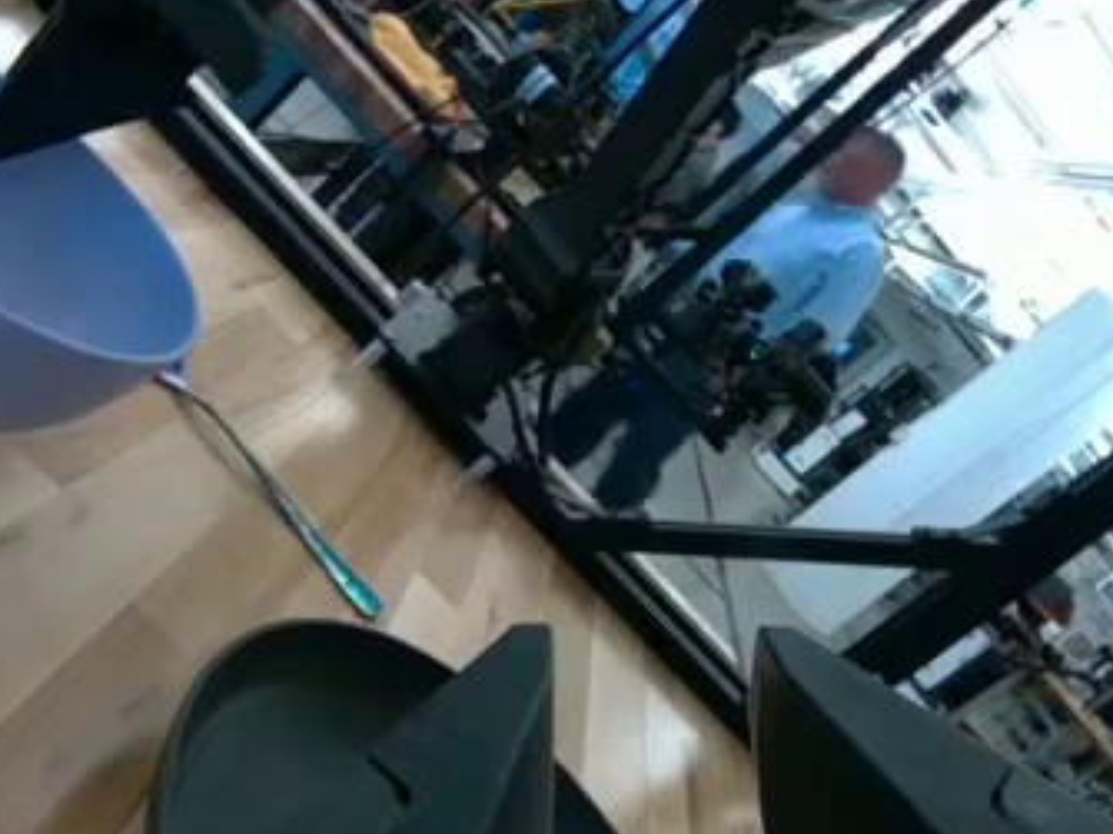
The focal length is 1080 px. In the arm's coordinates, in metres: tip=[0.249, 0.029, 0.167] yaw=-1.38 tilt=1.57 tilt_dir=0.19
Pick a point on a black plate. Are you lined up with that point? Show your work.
Black plate: pixel (310, 686)
Where the gripper would land if lowered straight down: below the image
Offset right in the image ≈ 0.032 m
Offset up in the image ≈ 0.243 m
Image right, in the arm's axes = (cos(yaw), sin(yaw)) = (cos(-1.38), sin(-1.38)) = (0.190, -0.982)
Image up, in the arm's axes = (-sin(yaw), cos(yaw)) = (0.982, 0.190)
Move = offset right * image right + offset up * image up = 0.032 * (0.190, -0.982) + 0.243 * (0.982, 0.190) = (0.245, 0.015) m
New position = tip + move = (0.249, 0.029) + (0.245, 0.015) = (0.494, 0.044) m
Length of the move = sqrt(0.245^2 + 0.015^2) = 0.245 m
Lined up (within 0.02 m)? 0.245 >= 0.02, so no
